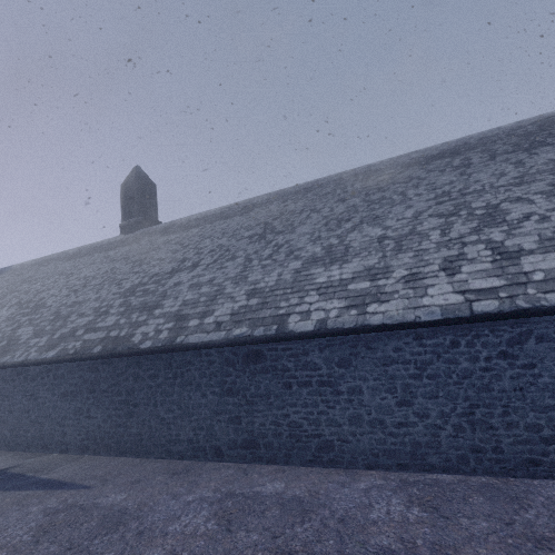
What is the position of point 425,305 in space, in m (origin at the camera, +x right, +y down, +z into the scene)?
(3.02, 0.55, 7.07)

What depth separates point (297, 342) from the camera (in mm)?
8244

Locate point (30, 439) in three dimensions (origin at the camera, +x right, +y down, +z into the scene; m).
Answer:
(-7.97, 5.24, 12.38)

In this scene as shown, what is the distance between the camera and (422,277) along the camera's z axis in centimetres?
774

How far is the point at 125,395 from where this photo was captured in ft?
34.7

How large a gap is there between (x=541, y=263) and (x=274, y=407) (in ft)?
21.0

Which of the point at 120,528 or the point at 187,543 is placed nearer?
the point at 187,543

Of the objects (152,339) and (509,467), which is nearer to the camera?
(509,467)

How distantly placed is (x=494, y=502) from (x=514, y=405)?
1.63m

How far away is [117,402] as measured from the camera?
10703mm

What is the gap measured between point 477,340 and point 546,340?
3.57 feet

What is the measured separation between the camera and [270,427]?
8.39 metres

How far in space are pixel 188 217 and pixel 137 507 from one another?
44.7 ft

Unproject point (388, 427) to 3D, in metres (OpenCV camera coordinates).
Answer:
(2.26, 3.00, 7.18)

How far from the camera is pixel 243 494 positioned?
23.2 feet

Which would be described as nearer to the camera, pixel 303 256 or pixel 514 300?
pixel 514 300

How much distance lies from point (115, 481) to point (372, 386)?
634 centimetres

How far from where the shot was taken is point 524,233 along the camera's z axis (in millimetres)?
7468

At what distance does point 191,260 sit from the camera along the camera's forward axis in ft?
45.5

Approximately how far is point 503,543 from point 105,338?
35.8ft

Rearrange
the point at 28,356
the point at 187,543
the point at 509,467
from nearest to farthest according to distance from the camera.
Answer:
the point at 187,543, the point at 509,467, the point at 28,356

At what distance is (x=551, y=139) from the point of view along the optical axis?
9.95 m

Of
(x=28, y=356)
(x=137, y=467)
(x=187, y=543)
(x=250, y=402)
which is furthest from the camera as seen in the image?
(x=28, y=356)
